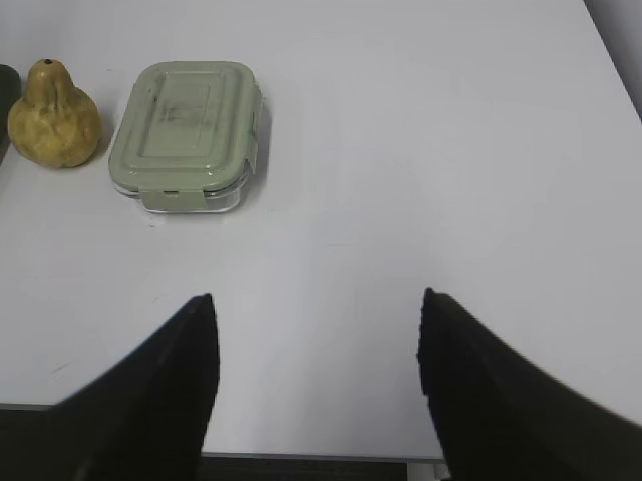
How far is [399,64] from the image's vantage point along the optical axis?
511 millimetres

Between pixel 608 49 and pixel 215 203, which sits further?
pixel 608 49

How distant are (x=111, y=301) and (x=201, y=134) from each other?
140mm

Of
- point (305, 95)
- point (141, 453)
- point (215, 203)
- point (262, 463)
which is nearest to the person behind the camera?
point (141, 453)

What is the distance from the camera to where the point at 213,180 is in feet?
1.161

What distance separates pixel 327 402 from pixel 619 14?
20.60 inches

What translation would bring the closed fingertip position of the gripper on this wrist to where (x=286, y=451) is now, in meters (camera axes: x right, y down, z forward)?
(-0.021, 0.115, 0.183)

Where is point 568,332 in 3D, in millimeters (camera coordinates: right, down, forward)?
(170, 77, 345)

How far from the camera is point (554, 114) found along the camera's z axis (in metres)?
0.468

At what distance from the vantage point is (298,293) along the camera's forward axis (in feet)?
1.196

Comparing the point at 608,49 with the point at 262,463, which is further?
the point at 608,49

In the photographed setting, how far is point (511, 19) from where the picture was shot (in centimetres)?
55.2

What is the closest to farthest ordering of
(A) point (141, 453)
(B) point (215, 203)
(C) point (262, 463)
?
(A) point (141, 453) < (C) point (262, 463) < (B) point (215, 203)

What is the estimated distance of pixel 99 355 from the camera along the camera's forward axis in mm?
341

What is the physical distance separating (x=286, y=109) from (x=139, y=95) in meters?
0.135

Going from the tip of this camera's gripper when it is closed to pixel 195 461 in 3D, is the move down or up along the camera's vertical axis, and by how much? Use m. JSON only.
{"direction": "down", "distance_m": 0.024}

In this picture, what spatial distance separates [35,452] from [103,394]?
0.016m

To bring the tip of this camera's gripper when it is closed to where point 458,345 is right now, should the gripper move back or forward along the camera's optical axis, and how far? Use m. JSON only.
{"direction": "back", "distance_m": 0.029}

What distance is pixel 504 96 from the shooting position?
0.483m

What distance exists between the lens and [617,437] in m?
0.064

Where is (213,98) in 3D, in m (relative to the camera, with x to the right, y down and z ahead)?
(-0.089, -0.100, 0.399)

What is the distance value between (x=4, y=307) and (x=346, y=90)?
0.344 m

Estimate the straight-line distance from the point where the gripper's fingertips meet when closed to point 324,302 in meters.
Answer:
0.241

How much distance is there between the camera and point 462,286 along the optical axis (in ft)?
1.200

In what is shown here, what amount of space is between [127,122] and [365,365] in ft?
0.843

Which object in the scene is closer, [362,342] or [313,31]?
[362,342]

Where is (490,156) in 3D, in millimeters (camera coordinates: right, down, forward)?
(148, -58, 438)
